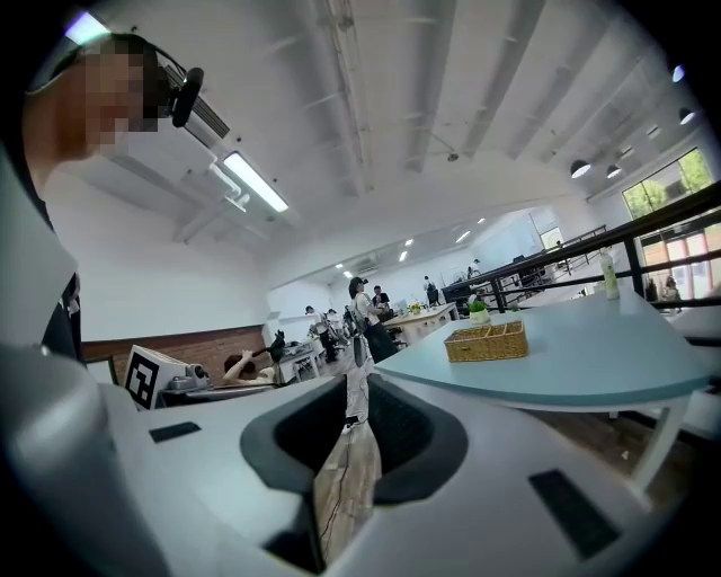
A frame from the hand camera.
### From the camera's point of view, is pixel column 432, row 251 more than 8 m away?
no

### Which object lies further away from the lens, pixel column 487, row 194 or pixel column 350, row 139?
pixel column 487, row 194

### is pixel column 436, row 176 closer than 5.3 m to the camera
yes

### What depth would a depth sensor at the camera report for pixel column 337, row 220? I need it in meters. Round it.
3.3

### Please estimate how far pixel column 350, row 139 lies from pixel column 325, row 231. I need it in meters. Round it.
1.8

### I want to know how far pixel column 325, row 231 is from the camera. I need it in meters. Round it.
3.3

